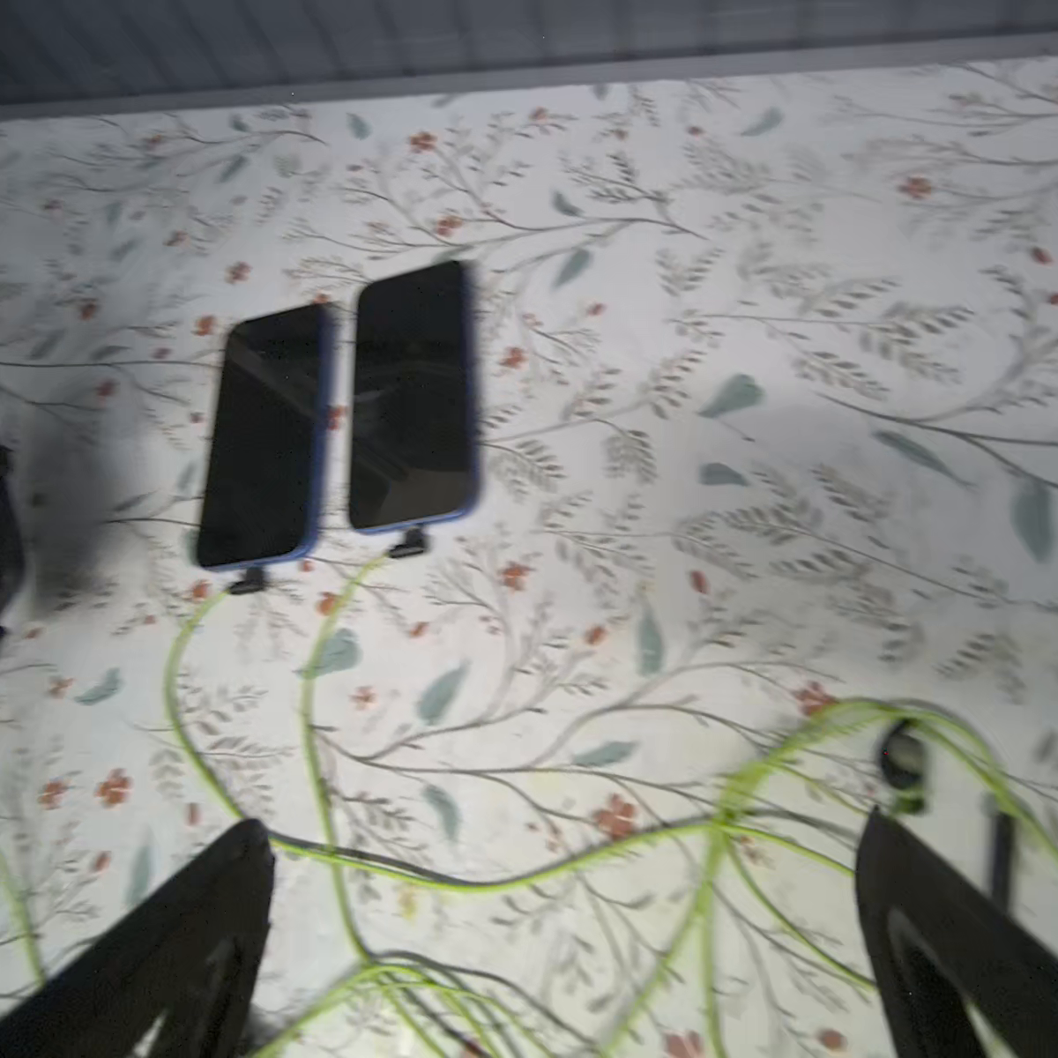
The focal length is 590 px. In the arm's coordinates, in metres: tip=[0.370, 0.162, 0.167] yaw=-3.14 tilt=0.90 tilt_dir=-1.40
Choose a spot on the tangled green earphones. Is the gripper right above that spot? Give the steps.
Tangled green earphones: at (721, 815)
Spot straight below the gripper: (655, 829)
Gap right in the image ≈ 0.025 m
Gap up in the image ≈ 0.005 m
Image right, in the arm's axes = (cos(yaw), sin(yaw)) = (cos(-3.14), sin(-3.14)) = (-1.000, -0.002)
Image up, in the arm's axes = (-sin(yaw), cos(yaw)) = (0.002, -1.000)
Move = gap right * image right + gap up * image up = 0.025 * (-1.000, -0.002) + 0.005 * (0.002, -1.000) = (-0.025, -0.005) m
Goal = tip + move = (0.370, 0.162) + (-0.025, -0.005) = (0.345, 0.157) m
Distance to move = sqrt((-0.025)^2 + (-0.005)^2) = 0.025 m
Lined up (within 0.02 m)? 0.025 >= 0.02, so no
